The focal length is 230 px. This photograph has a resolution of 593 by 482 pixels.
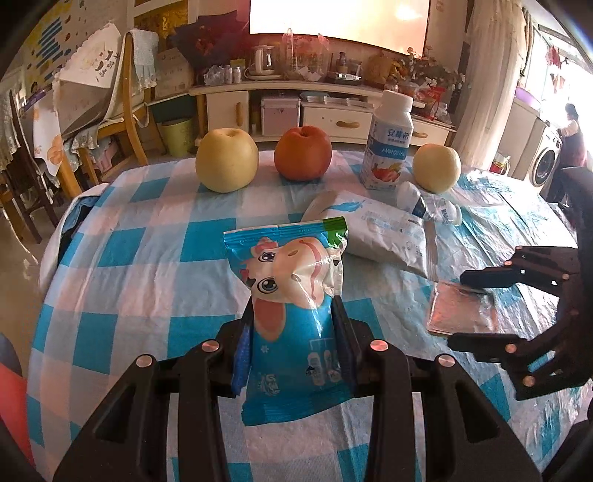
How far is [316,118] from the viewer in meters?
1.177

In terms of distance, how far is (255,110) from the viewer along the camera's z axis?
3.743 ft

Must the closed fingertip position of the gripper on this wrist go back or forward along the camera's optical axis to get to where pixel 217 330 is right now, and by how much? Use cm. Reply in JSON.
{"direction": "forward", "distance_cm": 2.6}

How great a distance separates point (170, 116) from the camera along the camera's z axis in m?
1.084

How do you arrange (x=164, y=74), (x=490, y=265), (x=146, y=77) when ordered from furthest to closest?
(x=164, y=74), (x=146, y=77), (x=490, y=265)

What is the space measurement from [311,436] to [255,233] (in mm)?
135

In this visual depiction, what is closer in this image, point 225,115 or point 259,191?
point 259,191

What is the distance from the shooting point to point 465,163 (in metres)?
1.318

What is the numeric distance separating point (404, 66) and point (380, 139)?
155.3cm

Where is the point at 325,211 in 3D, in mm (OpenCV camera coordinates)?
(28, -34, 225)

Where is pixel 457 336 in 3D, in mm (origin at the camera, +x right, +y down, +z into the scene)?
(107, 62, 117)

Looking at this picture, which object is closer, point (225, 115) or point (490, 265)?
point (490, 265)

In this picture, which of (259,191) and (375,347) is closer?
(375,347)

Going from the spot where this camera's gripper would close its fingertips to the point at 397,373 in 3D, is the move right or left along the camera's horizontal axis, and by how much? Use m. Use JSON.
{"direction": "right", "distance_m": 0.032}

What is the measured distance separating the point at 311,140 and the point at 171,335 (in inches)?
10.00

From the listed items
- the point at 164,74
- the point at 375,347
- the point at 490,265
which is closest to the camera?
the point at 375,347

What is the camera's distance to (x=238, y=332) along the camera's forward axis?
0.281ft

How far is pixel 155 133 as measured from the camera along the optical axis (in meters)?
1.178

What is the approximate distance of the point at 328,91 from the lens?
110.2cm

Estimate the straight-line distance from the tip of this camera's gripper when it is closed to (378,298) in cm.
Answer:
8.9

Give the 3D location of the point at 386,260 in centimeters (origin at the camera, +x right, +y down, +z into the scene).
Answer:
(7.8, 1.4, 19.1)

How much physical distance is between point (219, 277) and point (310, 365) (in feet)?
0.423

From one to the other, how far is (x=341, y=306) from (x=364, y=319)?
79mm

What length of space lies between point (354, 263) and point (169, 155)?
1560 mm

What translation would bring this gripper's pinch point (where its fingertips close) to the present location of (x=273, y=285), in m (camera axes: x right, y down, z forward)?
(-0.011, -0.017, -0.029)

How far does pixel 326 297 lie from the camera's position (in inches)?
4.25

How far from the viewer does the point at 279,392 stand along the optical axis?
83 millimetres
